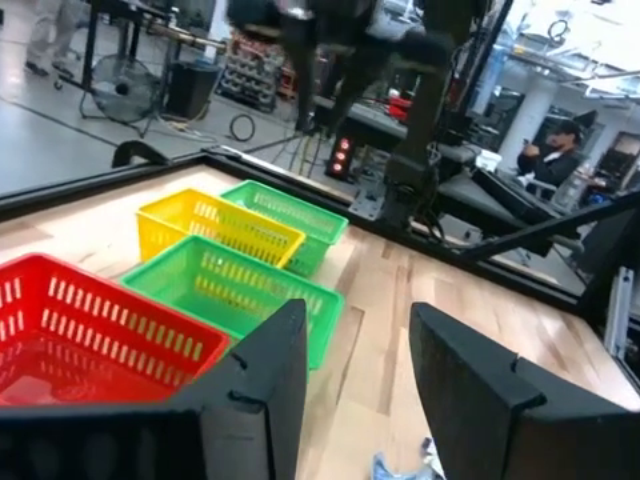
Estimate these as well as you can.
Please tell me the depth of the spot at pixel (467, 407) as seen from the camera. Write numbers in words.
seven centimetres
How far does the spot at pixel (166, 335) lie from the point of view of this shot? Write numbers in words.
thirty-four centimetres
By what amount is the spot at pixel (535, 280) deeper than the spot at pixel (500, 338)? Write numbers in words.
twenty-two centimetres
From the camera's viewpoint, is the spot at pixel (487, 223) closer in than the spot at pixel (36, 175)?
yes
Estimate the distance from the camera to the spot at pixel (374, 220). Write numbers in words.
eighty-nine centimetres
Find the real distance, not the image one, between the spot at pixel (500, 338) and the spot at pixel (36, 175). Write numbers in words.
two hundred sixty-two centimetres
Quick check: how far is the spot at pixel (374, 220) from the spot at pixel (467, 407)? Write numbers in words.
eighty-three centimetres
